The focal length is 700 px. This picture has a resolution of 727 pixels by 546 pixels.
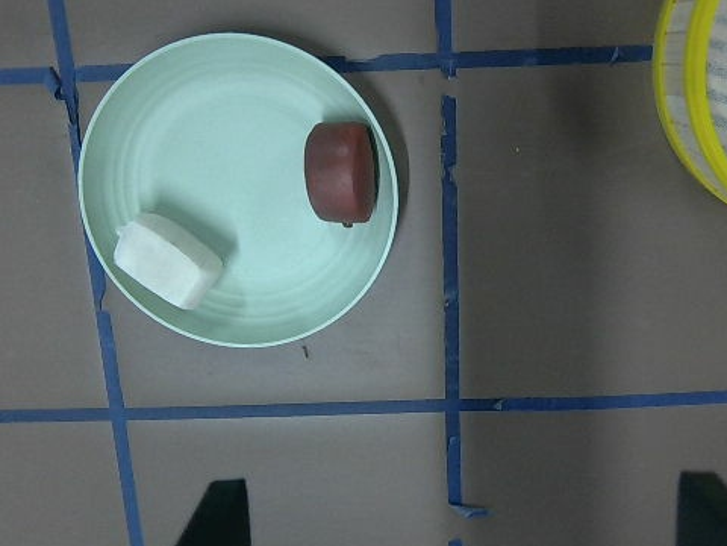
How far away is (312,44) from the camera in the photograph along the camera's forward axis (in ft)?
1.423

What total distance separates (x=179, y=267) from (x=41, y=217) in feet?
0.387

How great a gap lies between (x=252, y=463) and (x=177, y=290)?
0.161 metres

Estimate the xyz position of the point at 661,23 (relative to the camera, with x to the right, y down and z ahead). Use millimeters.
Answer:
(177, -148, 403)

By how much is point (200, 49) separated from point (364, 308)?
196 mm

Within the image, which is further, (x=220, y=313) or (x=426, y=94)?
(x=220, y=313)

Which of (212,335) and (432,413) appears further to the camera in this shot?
(432,413)

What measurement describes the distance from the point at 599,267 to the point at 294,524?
0.294 m

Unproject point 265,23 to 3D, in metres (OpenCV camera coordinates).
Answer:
(-0.060, -0.154, 0.432)

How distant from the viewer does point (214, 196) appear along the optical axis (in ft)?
1.518

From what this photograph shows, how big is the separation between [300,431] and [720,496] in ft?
1.334

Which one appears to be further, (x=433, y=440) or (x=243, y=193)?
(x=433, y=440)

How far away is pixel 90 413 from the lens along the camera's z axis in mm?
522

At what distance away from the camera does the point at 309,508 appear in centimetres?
53.5

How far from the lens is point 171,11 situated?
17.08 inches

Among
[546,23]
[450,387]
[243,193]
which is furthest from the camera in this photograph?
[450,387]

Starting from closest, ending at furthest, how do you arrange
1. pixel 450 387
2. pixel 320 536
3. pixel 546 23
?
pixel 546 23, pixel 450 387, pixel 320 536

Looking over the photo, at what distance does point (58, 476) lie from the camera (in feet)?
1.770

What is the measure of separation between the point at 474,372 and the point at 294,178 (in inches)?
7.22

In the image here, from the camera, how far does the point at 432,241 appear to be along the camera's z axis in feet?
1.530

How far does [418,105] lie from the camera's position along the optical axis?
44.0 centimetres

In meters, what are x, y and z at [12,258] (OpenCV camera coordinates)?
(-0.237, -0.010, 0.490)

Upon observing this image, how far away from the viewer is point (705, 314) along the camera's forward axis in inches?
18.46
